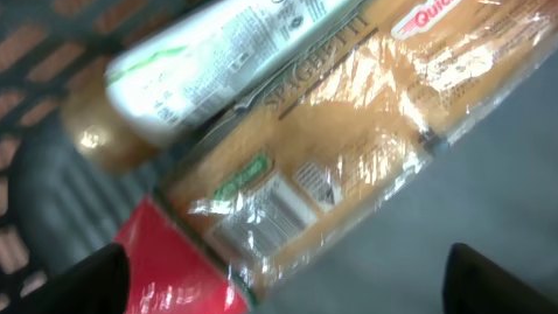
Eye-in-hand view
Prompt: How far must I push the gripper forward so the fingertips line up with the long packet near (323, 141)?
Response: 7 cm more.

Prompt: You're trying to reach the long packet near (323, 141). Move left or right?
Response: For the long packet near (323, 141), it's right.

